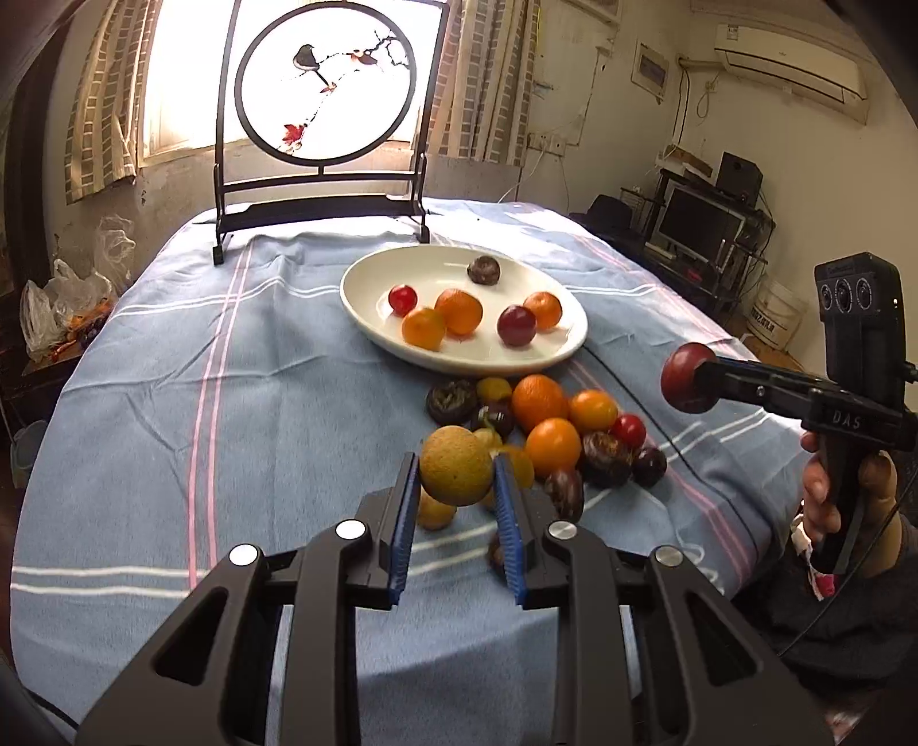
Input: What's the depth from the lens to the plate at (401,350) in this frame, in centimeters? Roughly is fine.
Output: Roughly 26 cm.
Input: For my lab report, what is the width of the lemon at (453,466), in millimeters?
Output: 24 mm, roughly.
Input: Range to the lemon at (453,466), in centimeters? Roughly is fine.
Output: I'd say 11 cm.
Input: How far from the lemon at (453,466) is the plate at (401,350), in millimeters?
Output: Approximately 167 mm.
